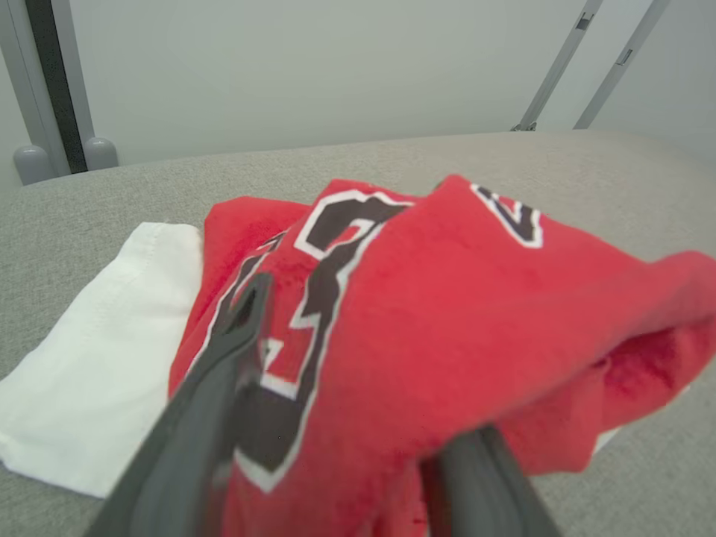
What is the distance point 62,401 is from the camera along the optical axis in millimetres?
124

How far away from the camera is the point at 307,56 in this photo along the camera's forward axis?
1.829 ft

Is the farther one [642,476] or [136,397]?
[642,476]

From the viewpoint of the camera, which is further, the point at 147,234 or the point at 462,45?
the point at 462,45

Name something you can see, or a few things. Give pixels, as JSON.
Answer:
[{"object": "jersey", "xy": [489, 297]}]

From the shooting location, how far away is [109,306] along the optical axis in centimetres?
15.1

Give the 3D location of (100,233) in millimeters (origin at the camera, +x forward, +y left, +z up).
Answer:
(196, 148, 20)

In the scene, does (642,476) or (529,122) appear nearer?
(642,476)

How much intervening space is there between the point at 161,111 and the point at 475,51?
62.6cm

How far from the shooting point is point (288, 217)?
0.184 metres

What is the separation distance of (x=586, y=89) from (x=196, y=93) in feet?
2.958

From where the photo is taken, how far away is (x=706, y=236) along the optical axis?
13.68 inches

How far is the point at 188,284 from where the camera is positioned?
16.3 cm

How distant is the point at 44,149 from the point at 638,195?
2.290 ft

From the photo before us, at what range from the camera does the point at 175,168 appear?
0.271 metres

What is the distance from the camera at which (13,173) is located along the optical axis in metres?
0.422

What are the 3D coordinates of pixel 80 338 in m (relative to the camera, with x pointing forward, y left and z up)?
(0.140, 0.115, -0.029)

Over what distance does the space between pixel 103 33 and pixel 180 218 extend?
353 millimetres
